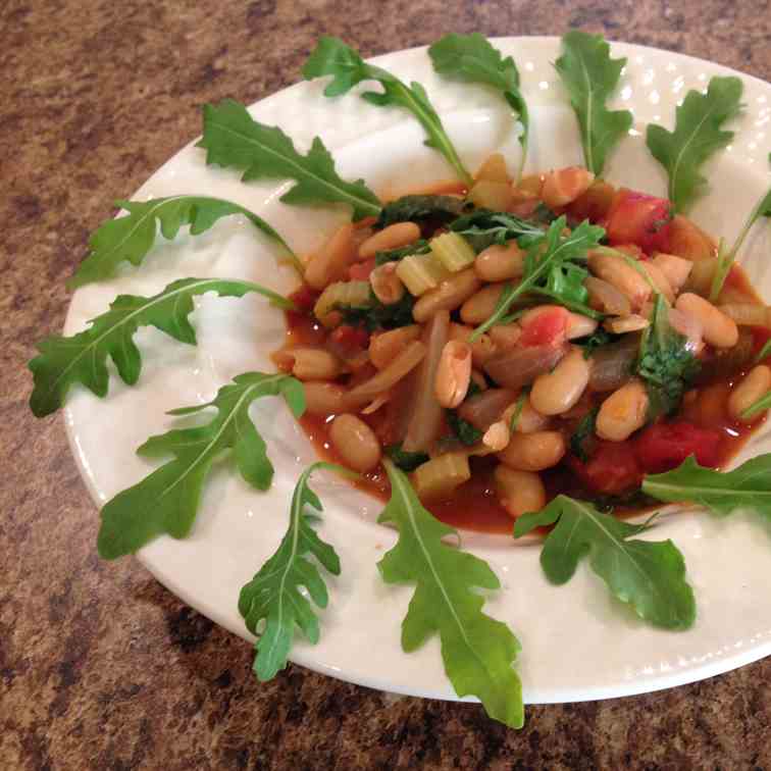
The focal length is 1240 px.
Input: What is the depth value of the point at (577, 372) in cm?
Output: 30.9 cm.
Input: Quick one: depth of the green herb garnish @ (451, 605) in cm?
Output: 26.4 cm.
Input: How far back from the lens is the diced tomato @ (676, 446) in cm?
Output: 31.4 cm.
